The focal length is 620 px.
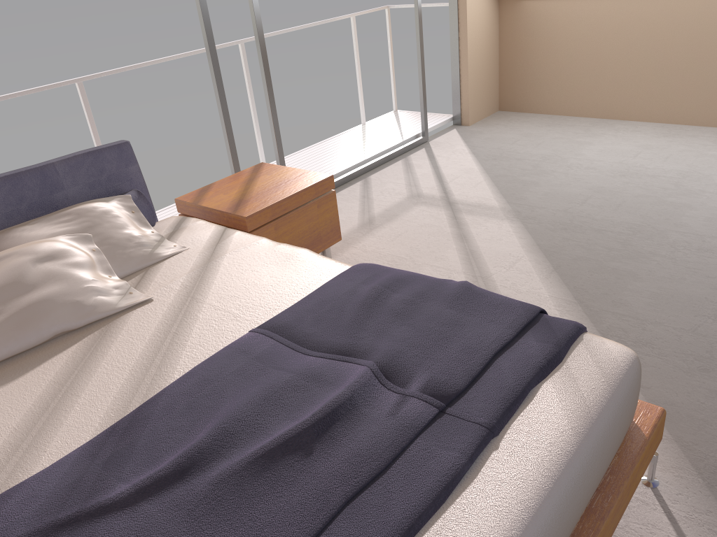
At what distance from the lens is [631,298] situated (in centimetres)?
297

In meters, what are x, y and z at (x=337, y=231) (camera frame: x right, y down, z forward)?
(-0.11, -0.20, 3.44)

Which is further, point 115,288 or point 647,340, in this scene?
point 647,340

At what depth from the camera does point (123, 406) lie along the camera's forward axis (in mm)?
1724

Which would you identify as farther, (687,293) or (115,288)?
(687,293)

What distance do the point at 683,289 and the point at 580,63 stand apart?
3237mm

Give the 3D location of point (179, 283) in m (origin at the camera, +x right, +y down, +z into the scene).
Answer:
(-0.68, 0.06, 2.35)

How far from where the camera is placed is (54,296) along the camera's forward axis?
2.11 m

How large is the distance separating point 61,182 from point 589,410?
2.30 m

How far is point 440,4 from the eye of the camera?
18.2ft

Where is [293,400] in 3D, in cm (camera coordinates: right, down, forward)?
(-17, 34, 162)

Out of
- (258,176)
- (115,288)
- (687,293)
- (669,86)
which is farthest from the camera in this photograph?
(669,86)

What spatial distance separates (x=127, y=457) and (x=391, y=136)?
176 inches

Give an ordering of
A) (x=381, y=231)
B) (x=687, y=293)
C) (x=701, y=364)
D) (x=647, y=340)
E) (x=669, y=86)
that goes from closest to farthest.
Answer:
(x=701, y=364)
(x=647, y=340)
(x=687, y=293)
(x=381, y=231)
(x=669, y=86)

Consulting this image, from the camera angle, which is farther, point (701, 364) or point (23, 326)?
point (701, 364)

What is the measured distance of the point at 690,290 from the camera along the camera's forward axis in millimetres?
2979

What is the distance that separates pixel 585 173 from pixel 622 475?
3.23 m

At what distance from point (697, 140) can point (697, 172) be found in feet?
2.39

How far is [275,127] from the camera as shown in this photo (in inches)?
165

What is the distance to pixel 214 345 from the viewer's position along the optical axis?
76.8 inches

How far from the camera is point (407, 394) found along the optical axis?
5.20 ft

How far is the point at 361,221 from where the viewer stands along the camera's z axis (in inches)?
163

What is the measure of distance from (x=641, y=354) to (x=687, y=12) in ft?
11.7
